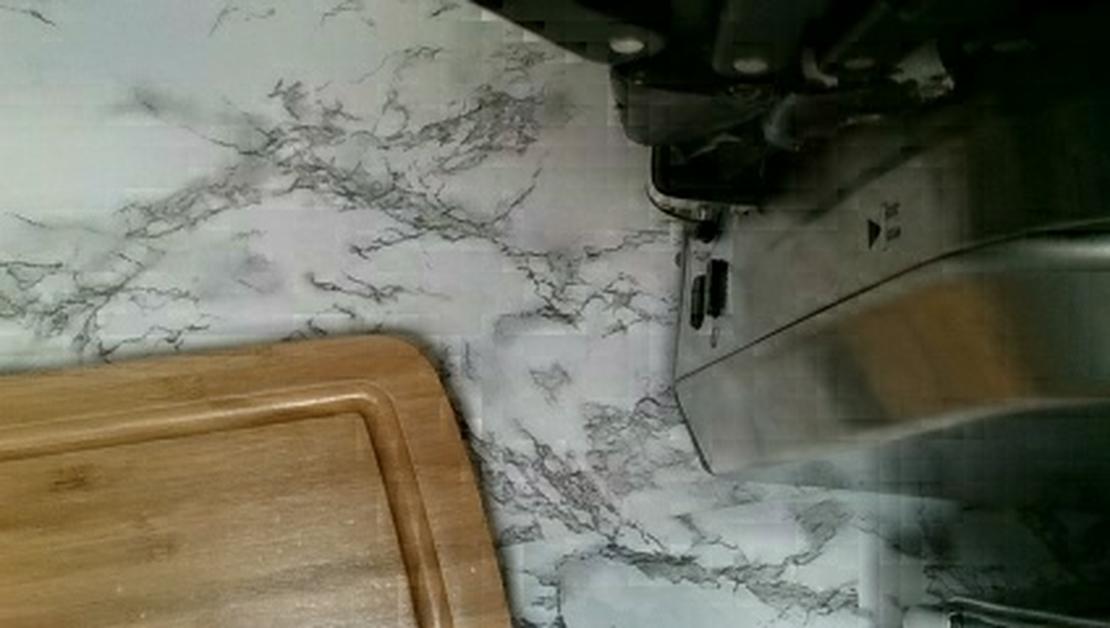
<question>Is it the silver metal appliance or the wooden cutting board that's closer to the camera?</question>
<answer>Going with the silver metal appliance.</answer>
